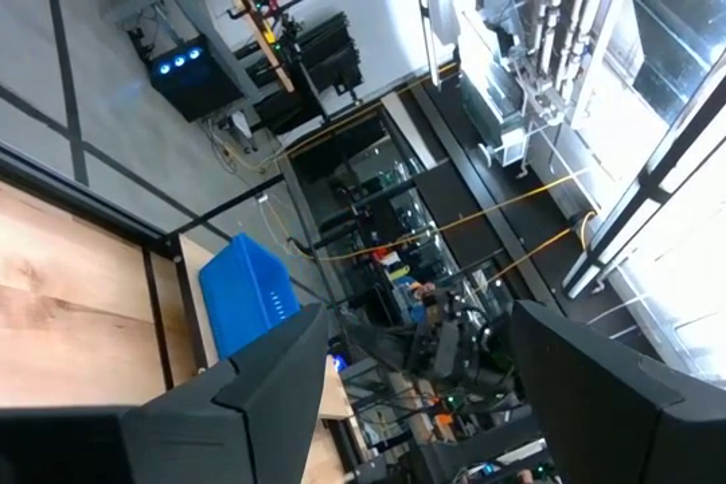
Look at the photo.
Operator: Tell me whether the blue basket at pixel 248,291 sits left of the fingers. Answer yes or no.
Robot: yes
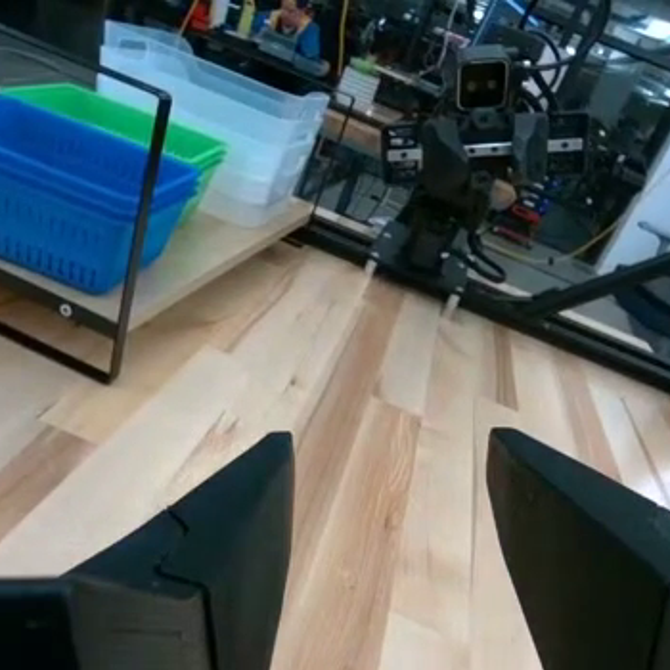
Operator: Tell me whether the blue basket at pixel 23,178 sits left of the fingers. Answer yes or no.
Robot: yes
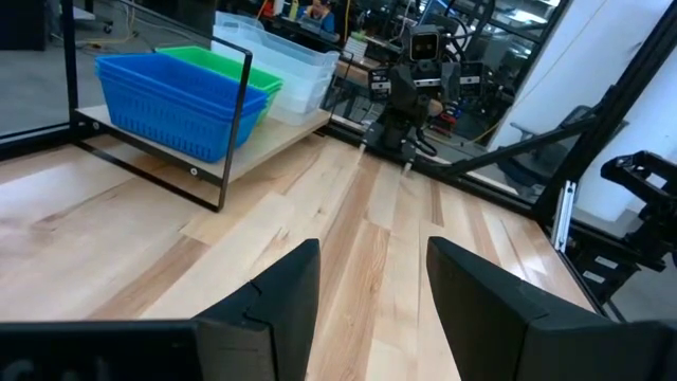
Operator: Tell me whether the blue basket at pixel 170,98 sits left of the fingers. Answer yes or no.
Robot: yes
